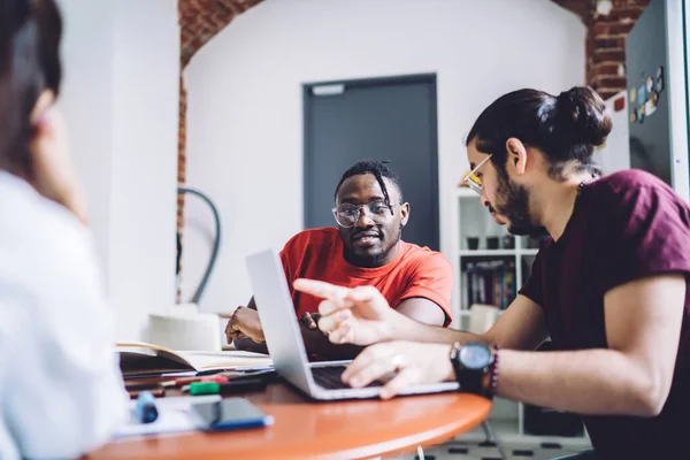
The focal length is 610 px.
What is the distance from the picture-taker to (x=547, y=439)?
3746 mm

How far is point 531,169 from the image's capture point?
1.33 meters

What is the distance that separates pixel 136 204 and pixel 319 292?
2.75 metres

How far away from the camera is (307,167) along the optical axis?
4.86 meters

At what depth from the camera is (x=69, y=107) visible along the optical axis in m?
3.26

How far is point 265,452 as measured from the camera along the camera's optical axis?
69 centimetres

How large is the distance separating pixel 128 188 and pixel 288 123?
5.59 feet

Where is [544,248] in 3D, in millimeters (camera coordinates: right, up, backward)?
(478, -45, -1463)

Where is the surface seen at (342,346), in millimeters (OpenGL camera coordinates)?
(-8, -310, -1622)

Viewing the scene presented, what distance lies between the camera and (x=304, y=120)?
15.9ft

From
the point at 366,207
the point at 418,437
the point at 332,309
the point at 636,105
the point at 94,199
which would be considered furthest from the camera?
the point at 94,199

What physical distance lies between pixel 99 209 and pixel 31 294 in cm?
293

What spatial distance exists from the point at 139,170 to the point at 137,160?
0.07 metres

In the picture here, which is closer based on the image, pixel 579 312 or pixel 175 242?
pixel 579 312

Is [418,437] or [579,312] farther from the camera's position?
[579,312]

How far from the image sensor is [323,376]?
45.5 inches

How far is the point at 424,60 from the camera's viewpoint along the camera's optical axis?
4.64 m

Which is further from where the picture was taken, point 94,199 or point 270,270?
point 94,199

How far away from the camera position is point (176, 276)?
4.57 m

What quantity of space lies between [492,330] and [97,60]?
2724 mm

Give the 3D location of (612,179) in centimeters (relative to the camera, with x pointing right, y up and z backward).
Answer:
(51, 10, -117)

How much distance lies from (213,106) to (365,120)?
49.6 inches

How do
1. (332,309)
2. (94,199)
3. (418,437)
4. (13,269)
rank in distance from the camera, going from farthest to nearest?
1. (94,199)
2. (332,309)
3. (418,437)
4. (13,269)
